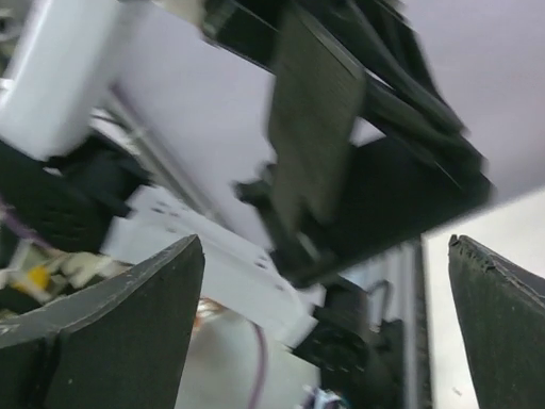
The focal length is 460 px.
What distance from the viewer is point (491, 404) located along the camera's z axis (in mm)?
107

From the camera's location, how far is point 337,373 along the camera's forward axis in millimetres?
438

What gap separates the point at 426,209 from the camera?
0.21m

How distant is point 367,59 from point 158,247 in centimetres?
26.4

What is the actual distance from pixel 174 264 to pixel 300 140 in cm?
8.9

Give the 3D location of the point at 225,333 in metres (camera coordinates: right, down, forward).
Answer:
(-0.079, 0.223, 0.816)

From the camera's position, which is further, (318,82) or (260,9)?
(260,9)

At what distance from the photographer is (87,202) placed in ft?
1.26

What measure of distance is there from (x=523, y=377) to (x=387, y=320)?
20.37 inches

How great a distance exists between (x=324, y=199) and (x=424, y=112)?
6.7 centimetres

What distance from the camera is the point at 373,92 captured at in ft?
0.64

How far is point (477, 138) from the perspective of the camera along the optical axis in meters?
0.64

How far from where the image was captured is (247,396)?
644 millimetres

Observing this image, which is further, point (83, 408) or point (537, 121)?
point (537, 121)

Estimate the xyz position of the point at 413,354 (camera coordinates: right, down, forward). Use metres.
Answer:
(0.161, 0.170, 0.510)

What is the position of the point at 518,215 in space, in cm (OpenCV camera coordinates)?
(33.1, 1.5, 58.2)

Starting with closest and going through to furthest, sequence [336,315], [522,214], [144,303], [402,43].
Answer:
[144,303]
[402,43]
[336,315]
[522,214]

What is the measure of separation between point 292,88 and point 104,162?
27.2 centimetres

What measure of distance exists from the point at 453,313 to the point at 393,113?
402 millimetres

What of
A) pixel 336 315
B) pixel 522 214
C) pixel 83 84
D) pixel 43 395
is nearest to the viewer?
pixel 43 395

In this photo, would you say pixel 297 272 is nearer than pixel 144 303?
No

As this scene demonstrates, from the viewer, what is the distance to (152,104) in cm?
74.1

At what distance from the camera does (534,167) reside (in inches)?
24.85
